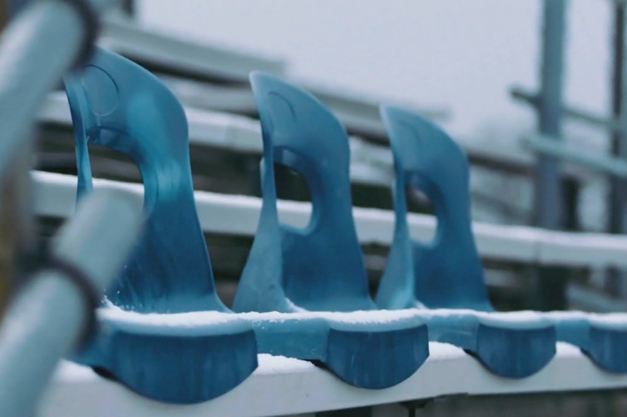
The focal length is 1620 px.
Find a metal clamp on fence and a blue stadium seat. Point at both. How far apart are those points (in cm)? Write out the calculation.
Metal clamp on fence: pixel (77, 5), depth ≈ 111.2 cm
Blue stadium seat: pixel (161, 249), depth ≈ 200.9 cm
Offset across the image ≈ 18.6 cm
Depth offset = 200.9 − 111.2 = 89.7 cm
Total distance = √(offset across the image² + depth offset²) = √(18.6² + 89.7²) = 91.6 cm
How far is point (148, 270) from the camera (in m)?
2.007
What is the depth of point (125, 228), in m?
1.114
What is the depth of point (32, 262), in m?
1.118
